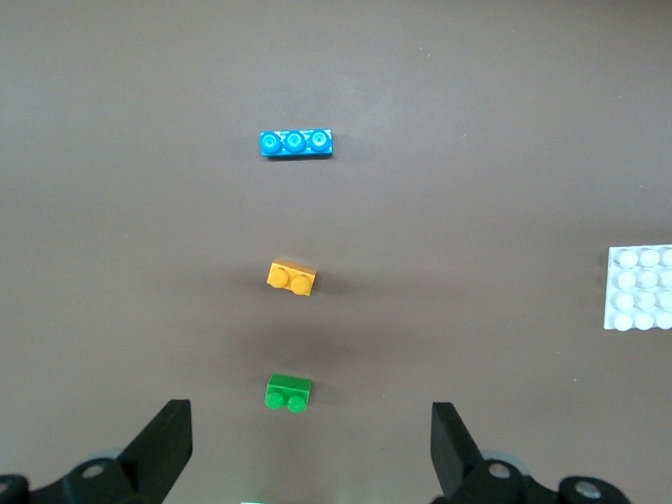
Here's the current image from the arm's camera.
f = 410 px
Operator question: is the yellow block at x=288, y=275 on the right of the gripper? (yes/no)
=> no
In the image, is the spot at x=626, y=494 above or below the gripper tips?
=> below
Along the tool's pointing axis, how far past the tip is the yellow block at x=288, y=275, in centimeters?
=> 40
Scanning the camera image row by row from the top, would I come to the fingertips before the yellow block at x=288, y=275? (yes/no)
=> no
